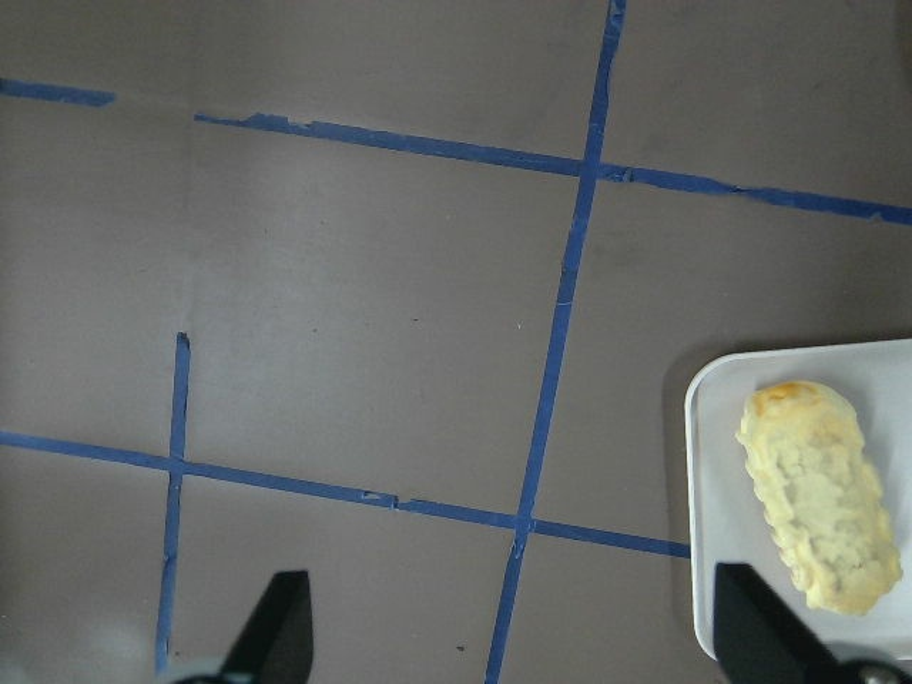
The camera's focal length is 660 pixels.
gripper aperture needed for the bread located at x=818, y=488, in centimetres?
~6.7 centimetres.
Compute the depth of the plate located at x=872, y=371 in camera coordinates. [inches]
~16.2 inches.
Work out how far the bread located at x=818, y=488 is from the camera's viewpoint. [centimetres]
~38.6 centimetres.
